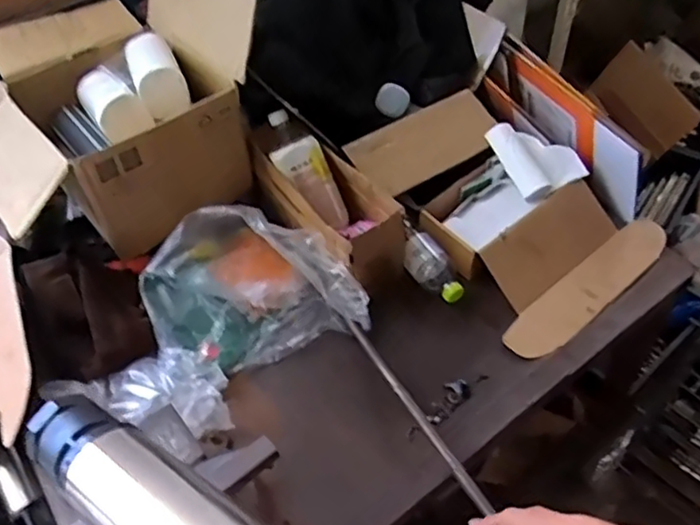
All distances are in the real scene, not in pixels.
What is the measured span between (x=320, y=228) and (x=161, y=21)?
470mm

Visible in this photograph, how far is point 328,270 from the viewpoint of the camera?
3.024 ft

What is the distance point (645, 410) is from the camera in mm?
1245

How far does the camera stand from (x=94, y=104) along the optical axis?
3.162 ft

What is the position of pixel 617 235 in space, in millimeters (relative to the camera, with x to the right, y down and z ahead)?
(438, -43, 1013)

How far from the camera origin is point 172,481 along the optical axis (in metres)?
0.376

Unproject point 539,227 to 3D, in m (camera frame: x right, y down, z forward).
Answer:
(0.299, -0.056, 0.976)

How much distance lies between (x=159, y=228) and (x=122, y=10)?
0.432 m

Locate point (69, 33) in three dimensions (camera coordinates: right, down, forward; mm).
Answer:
(-480, -393, 1057)

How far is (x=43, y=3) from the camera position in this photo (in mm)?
1088

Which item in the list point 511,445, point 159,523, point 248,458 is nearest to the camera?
point 159,523

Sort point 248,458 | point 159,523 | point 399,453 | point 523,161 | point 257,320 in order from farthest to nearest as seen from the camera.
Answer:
point 523,161 → point 257,320 → point 399,453 → point 248,458 → point 159,523

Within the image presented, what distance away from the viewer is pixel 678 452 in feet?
4.204

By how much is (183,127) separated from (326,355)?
1.289 feet

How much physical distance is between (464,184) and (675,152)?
5.033 feet

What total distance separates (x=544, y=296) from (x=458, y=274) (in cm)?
14.0

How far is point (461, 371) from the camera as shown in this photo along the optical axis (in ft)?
2.985

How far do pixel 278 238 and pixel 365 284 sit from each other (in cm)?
14.9

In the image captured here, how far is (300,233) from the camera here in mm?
910

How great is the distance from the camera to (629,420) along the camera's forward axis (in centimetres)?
159.6

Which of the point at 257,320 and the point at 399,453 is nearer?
the point at 399,453

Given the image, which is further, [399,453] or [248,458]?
[399,453]
